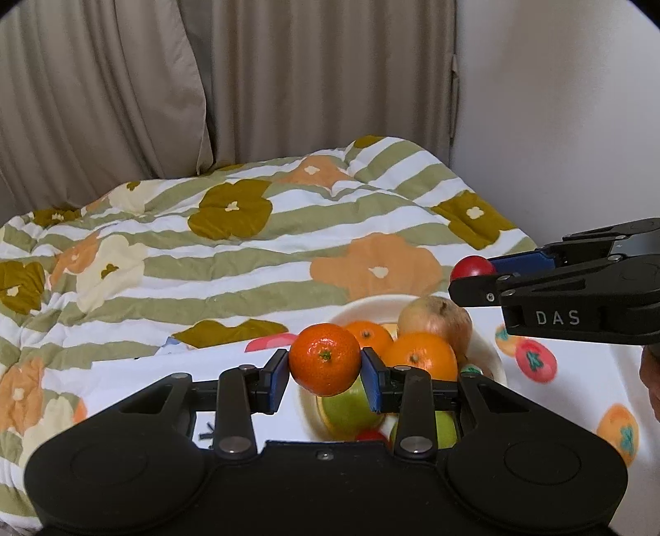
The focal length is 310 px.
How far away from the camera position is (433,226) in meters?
0.738

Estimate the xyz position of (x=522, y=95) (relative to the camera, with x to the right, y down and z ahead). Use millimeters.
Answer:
(665, -641, 728)

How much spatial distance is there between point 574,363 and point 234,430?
397 mm

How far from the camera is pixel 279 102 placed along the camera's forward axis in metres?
1.039

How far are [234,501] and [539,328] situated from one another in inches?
4.72

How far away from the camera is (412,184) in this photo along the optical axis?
0.927 meters

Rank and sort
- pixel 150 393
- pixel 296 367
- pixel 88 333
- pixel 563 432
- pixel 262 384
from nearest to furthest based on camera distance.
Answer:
pixel 563 432, pixel 150 393, pixel 262 384, pixel 296 367, pixel 88 333

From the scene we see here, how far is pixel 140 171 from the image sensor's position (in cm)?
102.3

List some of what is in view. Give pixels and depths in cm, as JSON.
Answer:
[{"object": "red fruit", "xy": [471, 267], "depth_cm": 18.0}, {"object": "mandarin", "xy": [324, 358], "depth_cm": 13.3}, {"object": "cream bowl", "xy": [492, 358], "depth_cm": 26.5}, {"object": "pale brownish apple", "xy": [436, 320], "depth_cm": 26.0}]

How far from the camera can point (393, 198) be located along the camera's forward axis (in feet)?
2.617

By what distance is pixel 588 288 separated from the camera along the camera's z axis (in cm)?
8.0

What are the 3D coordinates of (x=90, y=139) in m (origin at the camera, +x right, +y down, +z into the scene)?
(-0.940, -0.589, 0.858)

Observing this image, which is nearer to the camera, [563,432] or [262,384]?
[563,432]

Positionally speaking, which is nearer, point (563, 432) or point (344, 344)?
point (563, 432)

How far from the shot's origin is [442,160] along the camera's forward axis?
1289 mm

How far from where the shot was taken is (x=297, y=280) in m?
0.647

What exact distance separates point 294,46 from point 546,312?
1218 millimetres

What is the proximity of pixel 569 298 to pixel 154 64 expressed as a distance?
1.165 meters
